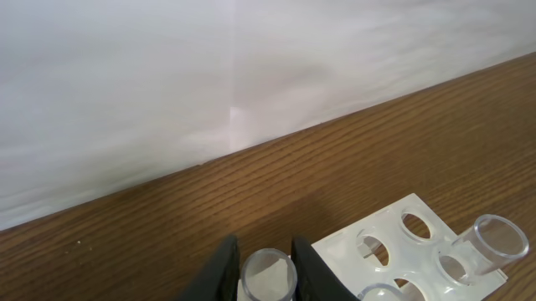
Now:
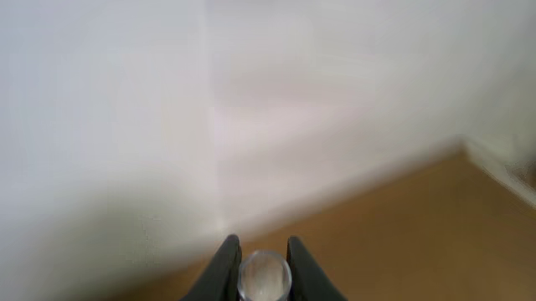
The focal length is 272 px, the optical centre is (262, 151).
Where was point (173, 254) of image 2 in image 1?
[140, 186]
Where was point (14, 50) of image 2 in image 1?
out of view
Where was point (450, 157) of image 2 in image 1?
out of view
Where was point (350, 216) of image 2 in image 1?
[445, 129]
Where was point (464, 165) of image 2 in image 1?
out of view
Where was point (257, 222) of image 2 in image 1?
[291, 137]
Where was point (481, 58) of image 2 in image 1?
out of view
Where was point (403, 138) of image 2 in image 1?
[531, 6]
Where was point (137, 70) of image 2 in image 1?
out of view
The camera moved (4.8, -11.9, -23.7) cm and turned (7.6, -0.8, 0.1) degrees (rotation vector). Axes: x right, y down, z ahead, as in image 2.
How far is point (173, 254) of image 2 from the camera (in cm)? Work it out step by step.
In image 1: (140, 186)
Lens distortion: small
Corrected for the turn = (140, 186) rotated by (-7.6, 0.8, -0.1) degrees = (141, 223)
Parallax in x = 141 - 173 = -32 px
Pixels from centre = 141 - 262 = -121 px
Depth = (focal length * move right - pixels from centre * move ahead) / parallax = (272 * 4.8 - (-121) * (-23.7)) / (-32) = (1305.6 - 2867.7) / (-32) = -1562.1 / (-32) = 48.8 cm
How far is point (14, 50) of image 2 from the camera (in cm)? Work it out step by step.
In image 1: out of view, so can't triangulate
Depth by eye ≈ 22.1 cm
